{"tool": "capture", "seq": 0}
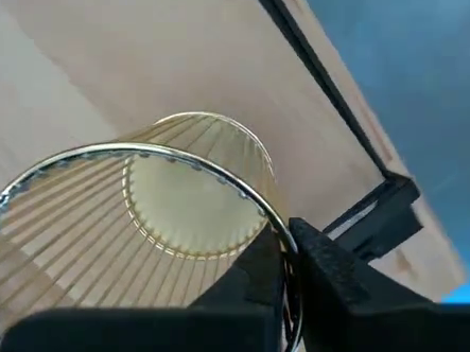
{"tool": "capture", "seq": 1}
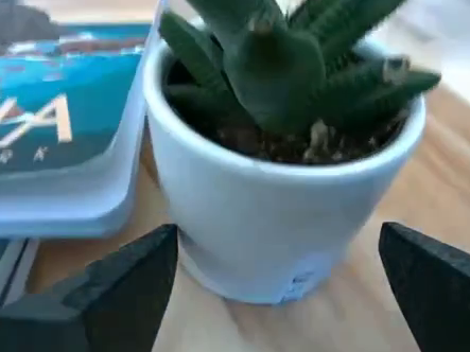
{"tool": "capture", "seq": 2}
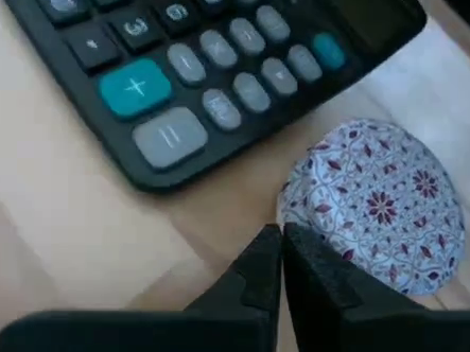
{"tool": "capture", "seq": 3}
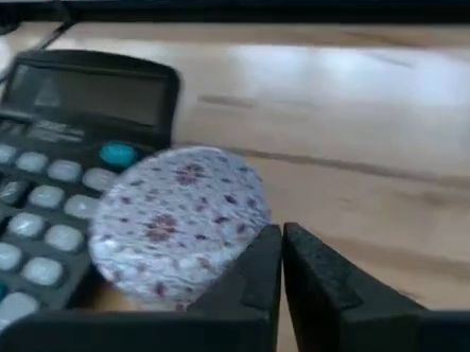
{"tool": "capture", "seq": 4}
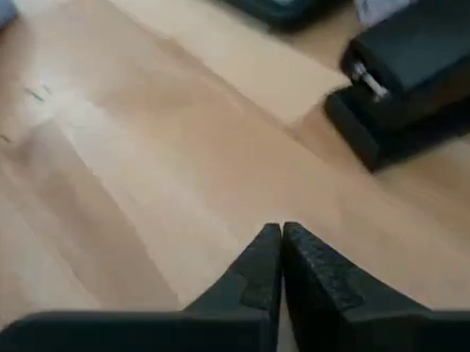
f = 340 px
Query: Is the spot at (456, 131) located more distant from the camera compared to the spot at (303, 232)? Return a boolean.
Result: True
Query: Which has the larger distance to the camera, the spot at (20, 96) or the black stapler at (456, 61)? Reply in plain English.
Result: The spot at (20, 96) is further away.
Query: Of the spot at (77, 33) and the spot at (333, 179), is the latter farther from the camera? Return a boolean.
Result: False
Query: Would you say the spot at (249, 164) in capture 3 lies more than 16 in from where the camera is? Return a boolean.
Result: False
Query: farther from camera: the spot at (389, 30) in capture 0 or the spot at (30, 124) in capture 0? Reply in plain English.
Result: The spot at (389, 30) in capture 0 is farther.
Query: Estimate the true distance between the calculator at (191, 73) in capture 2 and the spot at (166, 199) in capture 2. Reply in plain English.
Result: roughly 1.9 in
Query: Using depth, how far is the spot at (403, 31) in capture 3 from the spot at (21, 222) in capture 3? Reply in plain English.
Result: They're about 10.4 in apart.
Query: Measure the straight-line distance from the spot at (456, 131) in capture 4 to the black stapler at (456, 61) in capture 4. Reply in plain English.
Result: 1.3 in or so.
